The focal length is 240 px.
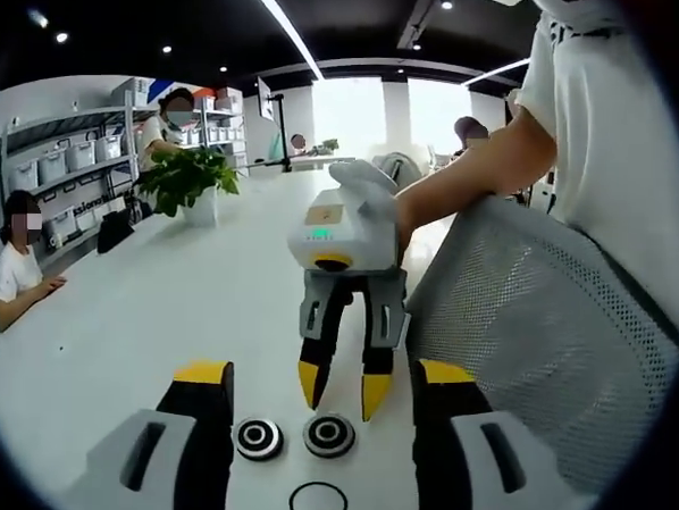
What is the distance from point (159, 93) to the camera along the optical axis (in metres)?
2.208

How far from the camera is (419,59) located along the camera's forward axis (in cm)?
347.0

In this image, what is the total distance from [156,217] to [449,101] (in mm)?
6154

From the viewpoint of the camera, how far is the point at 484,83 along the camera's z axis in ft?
13.225

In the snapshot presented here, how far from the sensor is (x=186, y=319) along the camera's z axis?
0.311 metres

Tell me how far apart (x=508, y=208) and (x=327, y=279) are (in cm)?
19.4

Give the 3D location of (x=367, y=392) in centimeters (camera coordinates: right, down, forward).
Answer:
(2.3, 10.9, 16.7)

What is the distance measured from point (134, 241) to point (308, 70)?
5.554m

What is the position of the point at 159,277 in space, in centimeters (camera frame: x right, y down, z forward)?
(-40.5, 5.2, 42.9)

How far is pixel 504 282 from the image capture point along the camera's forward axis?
184 mm

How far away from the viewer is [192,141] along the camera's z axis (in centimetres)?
282.8

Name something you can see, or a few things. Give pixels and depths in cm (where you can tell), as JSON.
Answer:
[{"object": "loose black rubber ring", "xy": [317, 501]}, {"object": "potted plant", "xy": [184, 177], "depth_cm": 63.1}, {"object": "grey mesh chair", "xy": [541, 343]}]

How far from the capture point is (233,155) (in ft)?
13.031

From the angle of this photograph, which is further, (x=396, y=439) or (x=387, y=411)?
(x=387, y=411)

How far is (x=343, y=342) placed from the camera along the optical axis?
27.7 cm

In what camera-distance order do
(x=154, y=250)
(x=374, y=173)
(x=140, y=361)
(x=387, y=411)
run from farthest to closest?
(x=154, y=250) → (x=140, y=361) → (x=387, y=411) → (x=374, y=173)

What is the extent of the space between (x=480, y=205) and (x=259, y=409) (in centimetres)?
31.9

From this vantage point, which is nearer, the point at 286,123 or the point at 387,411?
the point at 387,411
